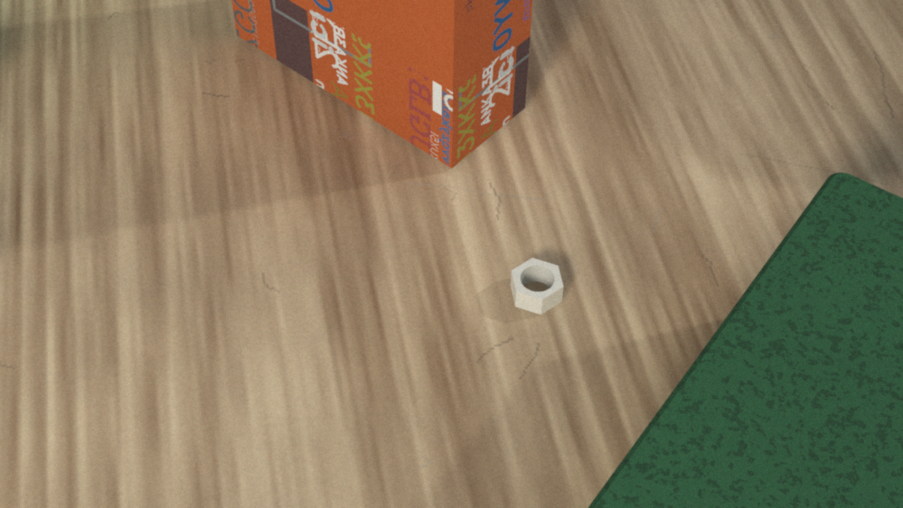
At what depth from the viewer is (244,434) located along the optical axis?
0.247 meters

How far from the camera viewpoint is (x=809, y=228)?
0.231m

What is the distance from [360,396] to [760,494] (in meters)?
0.086

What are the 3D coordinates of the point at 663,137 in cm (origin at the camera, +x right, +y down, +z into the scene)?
(4.8, -2.7, 30.1)

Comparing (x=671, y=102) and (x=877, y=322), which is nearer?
(x=877, y=322)

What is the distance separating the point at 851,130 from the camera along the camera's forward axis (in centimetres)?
30.3

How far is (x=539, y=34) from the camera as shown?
32.4cm

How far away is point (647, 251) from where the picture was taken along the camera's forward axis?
27.8 centimetres

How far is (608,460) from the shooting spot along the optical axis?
0.245 meters

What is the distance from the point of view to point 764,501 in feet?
0.640

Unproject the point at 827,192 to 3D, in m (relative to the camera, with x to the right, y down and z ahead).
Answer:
(0.067, -0.011, 0.236)

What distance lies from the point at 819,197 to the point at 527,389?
0.065 m

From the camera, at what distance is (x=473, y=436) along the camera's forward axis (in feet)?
0.813

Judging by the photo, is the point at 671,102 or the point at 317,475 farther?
the point at 671,102

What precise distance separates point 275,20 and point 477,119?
5.5cm

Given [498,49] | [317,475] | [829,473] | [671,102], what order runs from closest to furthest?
[829,473] → [317,475] → [498,49] → [671,102]

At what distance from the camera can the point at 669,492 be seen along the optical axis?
0.643 ft

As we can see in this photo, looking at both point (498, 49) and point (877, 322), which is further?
point (498, 49)

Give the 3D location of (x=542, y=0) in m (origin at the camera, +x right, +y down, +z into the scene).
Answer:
(0.023, -0.064, 0.333)

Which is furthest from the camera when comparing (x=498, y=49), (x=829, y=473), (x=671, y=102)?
(x=671, y=102)

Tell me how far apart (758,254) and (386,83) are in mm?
88
